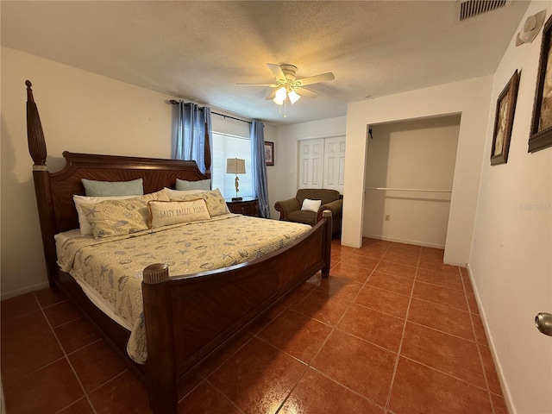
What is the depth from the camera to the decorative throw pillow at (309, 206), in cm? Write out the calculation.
Edges: (302, 203), (320, 206)
Real span parallel to the image plane ≈ 35.9 cm
Span in pixels = sqrt((320 - 302)^2 + (206 - 203)^2) = 18 px
Focal length ≈ 220 px
Depth = focal length * real span / span in pixels = 220 * 35.9 / 18 = 438.8 cm
